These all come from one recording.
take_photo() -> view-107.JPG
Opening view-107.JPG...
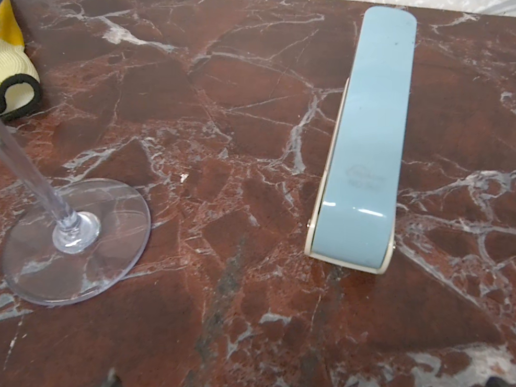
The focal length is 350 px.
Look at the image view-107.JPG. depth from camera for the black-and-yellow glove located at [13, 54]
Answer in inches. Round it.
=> 11 in
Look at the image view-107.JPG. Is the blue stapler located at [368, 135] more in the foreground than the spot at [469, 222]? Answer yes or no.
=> yes
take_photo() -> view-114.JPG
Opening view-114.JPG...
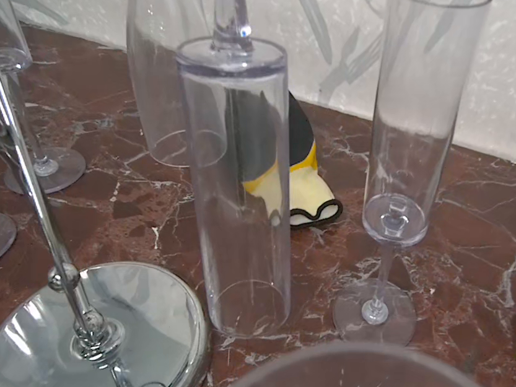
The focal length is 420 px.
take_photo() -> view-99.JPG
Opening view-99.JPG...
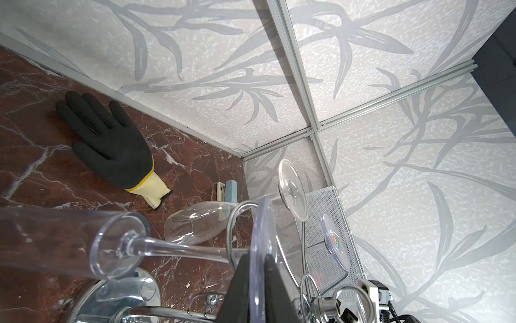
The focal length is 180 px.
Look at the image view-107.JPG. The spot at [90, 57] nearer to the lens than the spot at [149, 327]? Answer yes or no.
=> no
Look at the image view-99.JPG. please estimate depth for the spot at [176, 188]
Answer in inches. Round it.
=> 19 in
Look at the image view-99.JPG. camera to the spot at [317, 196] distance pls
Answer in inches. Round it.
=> 27 in
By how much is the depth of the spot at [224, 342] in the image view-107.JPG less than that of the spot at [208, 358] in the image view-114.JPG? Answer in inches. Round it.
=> 6 in
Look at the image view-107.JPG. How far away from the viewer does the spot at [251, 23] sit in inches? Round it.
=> 13 in
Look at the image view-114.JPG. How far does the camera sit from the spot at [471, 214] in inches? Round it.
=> 16 in
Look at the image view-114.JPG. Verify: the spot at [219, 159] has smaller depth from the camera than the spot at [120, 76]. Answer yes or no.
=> yes
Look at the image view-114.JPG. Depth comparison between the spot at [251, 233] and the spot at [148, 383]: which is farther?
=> the spot at [148, 383]
